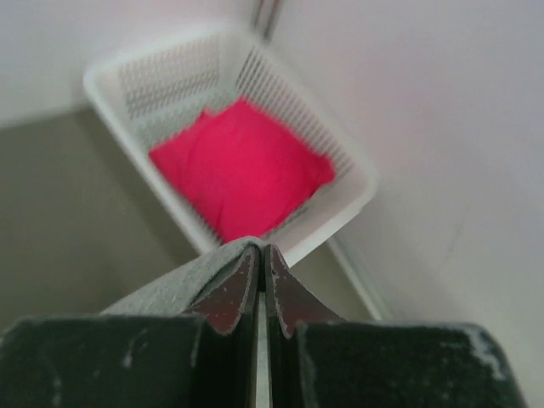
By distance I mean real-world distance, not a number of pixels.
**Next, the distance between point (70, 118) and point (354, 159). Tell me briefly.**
Best guess: 42.2 cm.

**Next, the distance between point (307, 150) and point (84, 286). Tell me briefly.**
Best guess: 35.2 cm.

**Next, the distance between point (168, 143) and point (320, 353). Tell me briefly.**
Best guess: 48.9 cm.

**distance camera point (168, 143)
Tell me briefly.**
About 48.4 cm from the camera.

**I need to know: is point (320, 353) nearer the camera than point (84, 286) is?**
Yes

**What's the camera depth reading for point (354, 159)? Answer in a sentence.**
I'd say 47.1 cm.

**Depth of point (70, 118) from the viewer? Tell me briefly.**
49.1 cm or so.

